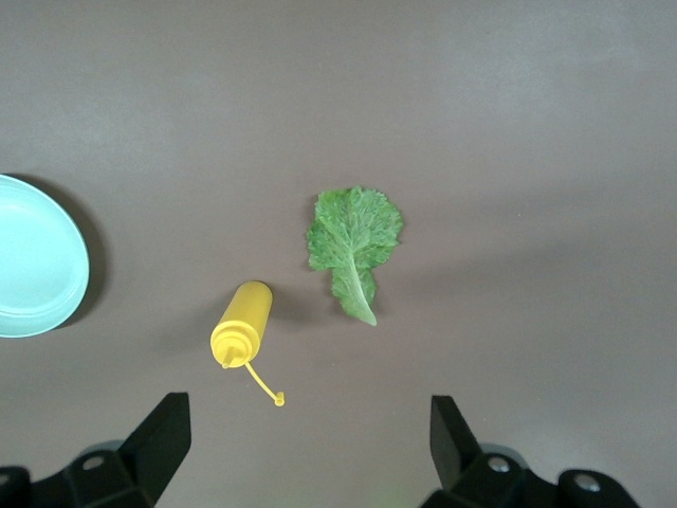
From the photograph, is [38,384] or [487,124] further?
[38,384]

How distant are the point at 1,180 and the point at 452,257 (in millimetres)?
545

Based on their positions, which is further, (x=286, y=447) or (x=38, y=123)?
(x=286, y=447)

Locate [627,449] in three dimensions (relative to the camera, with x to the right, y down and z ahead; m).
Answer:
(0.447, 0.302, 0.633)

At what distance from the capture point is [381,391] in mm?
580

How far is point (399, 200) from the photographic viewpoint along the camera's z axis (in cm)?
51.4

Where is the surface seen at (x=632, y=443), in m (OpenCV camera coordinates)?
(0.452, 0.293, 0.630)

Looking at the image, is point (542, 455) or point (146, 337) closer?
point (146, 337)

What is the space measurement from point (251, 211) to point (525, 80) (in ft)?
1.200

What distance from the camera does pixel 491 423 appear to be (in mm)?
605

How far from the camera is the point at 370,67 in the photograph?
0.472 meters

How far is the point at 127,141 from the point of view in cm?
47.6

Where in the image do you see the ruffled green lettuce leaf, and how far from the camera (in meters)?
[351, 243], 0.498 meters

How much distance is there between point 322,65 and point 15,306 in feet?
1.574

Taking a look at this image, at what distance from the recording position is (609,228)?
1.770ft

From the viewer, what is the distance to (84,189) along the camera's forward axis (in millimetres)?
487

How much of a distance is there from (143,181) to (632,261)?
64.5 centimetres

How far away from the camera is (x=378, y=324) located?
1.818 feet
